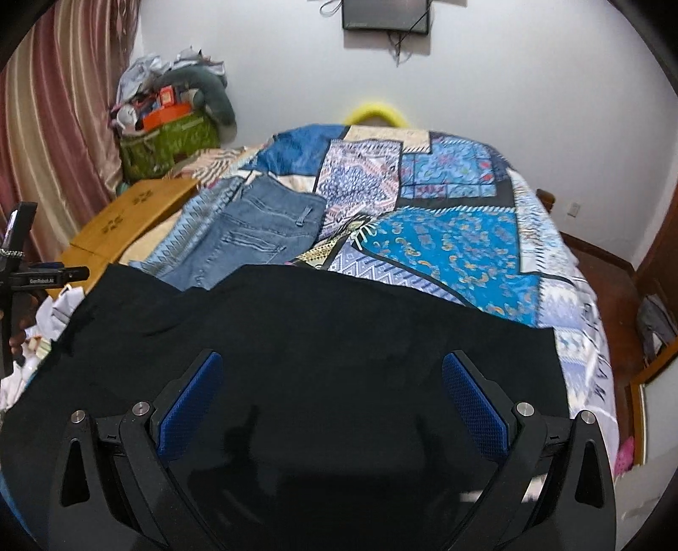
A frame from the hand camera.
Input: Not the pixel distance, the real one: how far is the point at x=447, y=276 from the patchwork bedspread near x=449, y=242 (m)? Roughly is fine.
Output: 0.06 meters.
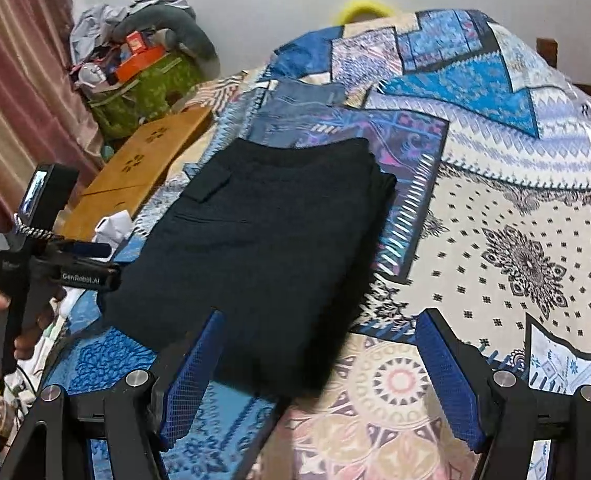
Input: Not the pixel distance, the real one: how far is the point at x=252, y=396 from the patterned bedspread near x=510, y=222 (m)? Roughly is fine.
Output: 0.28 meters.
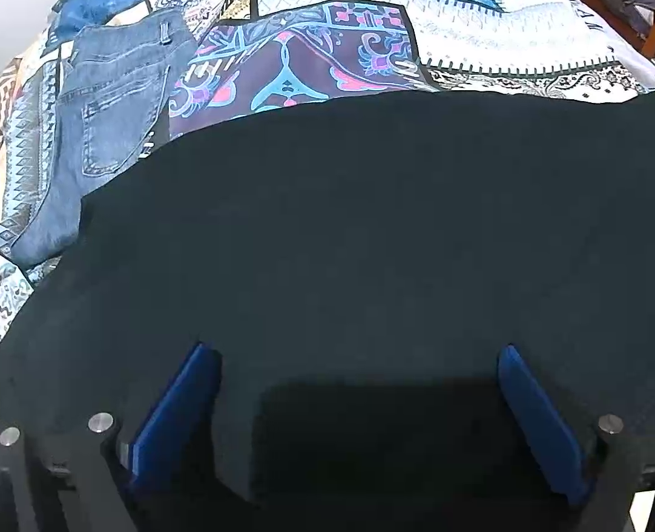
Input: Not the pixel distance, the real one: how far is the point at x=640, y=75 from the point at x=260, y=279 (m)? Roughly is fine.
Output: 0.46 meters.
